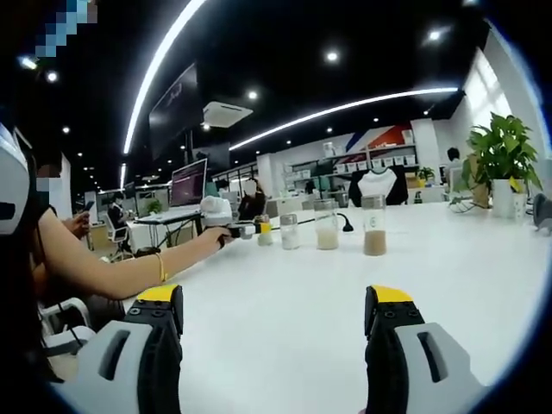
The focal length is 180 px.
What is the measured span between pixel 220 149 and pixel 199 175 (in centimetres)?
137.9

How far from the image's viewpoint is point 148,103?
225.7cm

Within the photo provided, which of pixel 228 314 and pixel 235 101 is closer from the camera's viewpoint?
pixel 228 314

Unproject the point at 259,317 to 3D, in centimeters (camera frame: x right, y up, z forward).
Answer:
(-1.9, -14.0, 20.0)

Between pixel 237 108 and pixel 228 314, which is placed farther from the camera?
pixel 237 108

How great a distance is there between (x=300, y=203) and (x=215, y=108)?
8.455 ft

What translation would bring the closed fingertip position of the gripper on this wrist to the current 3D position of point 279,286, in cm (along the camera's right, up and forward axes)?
(-0.3, -7.6, 15.3)

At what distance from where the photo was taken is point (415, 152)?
3491mm

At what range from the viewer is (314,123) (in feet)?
15.71

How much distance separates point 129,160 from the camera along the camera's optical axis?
4.26m

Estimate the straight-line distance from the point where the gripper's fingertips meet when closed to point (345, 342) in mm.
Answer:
98

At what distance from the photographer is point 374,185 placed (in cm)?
111.0

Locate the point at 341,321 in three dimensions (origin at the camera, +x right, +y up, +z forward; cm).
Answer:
(7.7, -13.0, 16.8)

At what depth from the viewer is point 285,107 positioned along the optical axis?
3.75 m

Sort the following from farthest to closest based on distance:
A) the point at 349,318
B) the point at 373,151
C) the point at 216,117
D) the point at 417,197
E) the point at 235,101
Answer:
the point at 373,151, the point at 216,117, the point at 235,101, the point at 417,197, the point at 349,318

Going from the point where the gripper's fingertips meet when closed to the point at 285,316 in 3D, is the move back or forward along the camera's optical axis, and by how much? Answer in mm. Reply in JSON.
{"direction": "forward", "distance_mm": 69}

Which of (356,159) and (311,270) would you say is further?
(356,159)

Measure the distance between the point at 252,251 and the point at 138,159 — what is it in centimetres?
587.8

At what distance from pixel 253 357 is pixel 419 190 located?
284.0 cm

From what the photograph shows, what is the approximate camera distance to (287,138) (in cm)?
552.8

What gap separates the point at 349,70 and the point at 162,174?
589.6cm

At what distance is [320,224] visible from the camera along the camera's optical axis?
425 millimetres

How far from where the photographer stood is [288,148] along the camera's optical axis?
586.8 cm

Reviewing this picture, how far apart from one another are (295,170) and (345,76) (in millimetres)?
3513

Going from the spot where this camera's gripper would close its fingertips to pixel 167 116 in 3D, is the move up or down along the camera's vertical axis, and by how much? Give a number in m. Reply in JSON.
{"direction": "up", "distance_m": 0.554}

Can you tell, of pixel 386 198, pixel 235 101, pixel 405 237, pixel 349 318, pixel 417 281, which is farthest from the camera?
pixel 235 101

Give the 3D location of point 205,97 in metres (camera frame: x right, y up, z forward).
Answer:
(-1.134, 1.833, 2.481)
